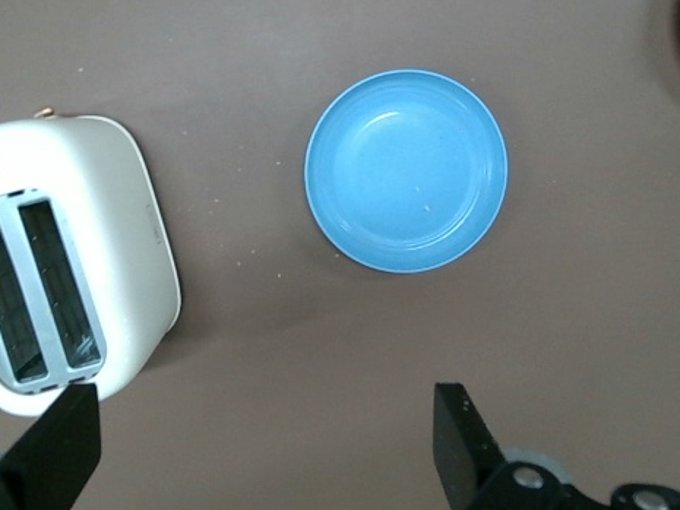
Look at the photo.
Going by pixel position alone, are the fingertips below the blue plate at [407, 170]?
Yes.

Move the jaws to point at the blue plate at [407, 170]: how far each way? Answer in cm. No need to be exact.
The offset is 11 centimetres right and 4 centimetres up.

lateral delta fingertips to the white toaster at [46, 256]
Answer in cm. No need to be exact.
From here, 19 centimetres left.

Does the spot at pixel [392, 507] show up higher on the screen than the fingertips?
No.

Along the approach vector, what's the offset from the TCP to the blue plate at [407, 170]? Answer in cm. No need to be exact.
Looks like 41 centimetres.

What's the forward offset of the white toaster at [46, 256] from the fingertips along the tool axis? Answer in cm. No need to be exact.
27 centimetres more.

